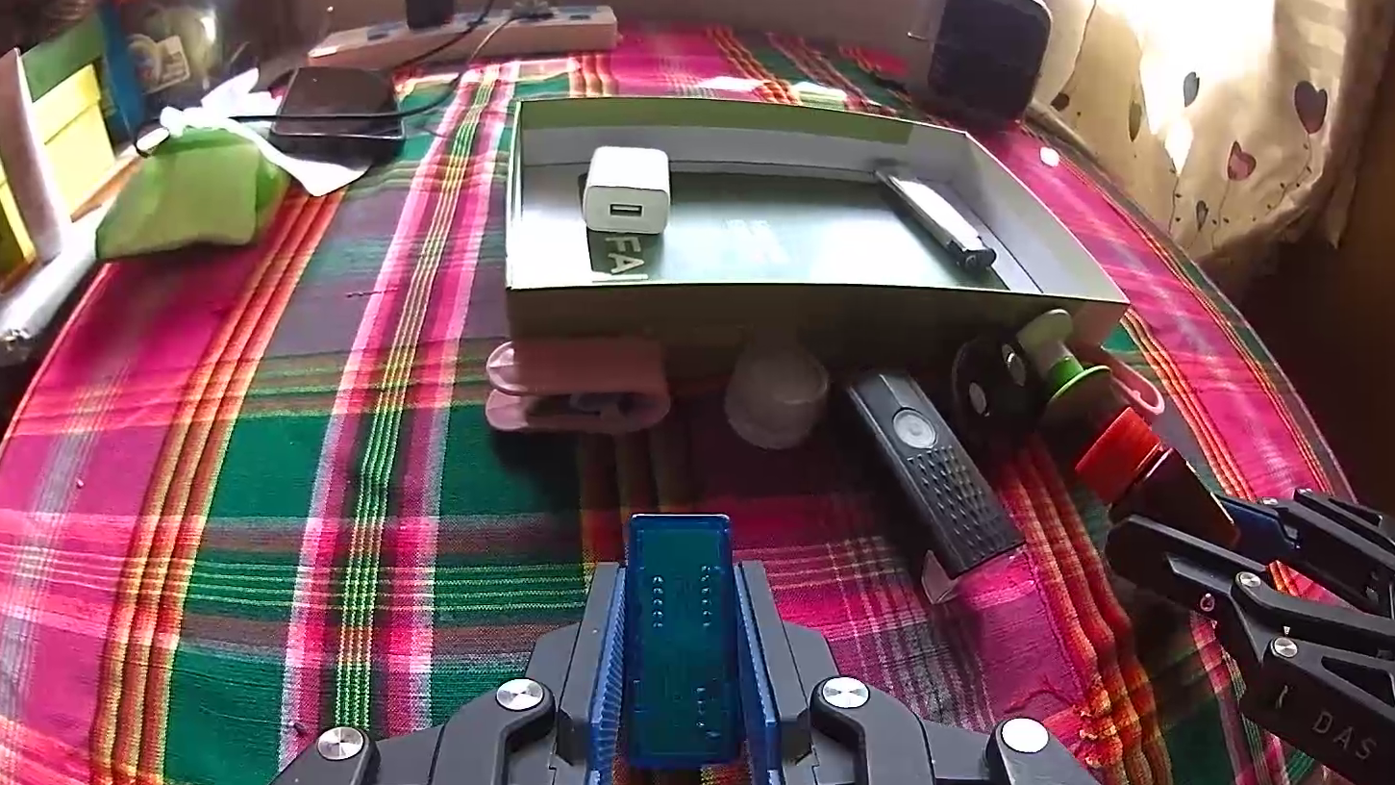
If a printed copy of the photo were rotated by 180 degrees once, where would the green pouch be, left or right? Right.
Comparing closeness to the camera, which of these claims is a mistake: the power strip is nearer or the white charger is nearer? The power strip is nearer.
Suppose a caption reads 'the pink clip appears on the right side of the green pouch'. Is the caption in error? No.
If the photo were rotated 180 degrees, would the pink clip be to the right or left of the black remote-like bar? Right.
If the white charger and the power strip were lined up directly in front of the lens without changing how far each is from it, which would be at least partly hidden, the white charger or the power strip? The power strip.
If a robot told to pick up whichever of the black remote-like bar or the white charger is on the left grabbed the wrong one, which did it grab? The black remote-like bar.
